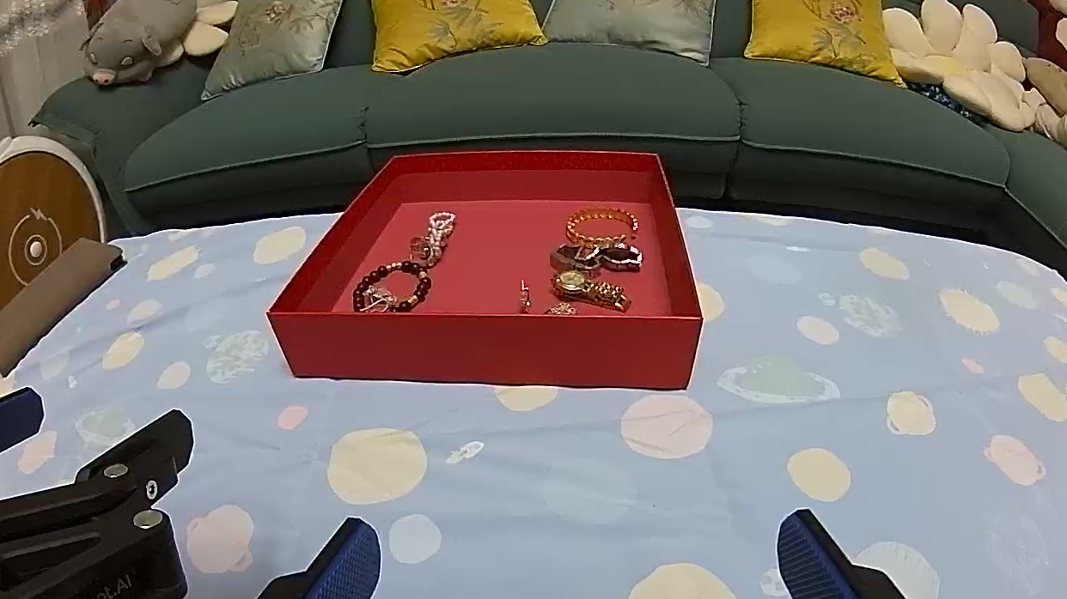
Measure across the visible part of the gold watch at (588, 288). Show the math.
Real size ~ 5.1 cm
Edge pixels: (552, 281), (628, 297)
Size in the image = sqrt((628 - 552)**2 + (297 - 281)**2) = 78 px
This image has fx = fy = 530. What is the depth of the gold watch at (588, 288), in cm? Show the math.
Distance = focal length * real size / size in the image = 530 * 5.1 / 78 = 34.7 cm
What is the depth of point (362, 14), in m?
1.12
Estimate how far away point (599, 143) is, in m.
0.88
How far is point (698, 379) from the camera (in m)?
0.29
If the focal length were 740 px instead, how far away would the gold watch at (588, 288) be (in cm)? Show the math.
Distance = focal length * real size / size in the image = 740 * 5.1 / 78 = 48.4 cm
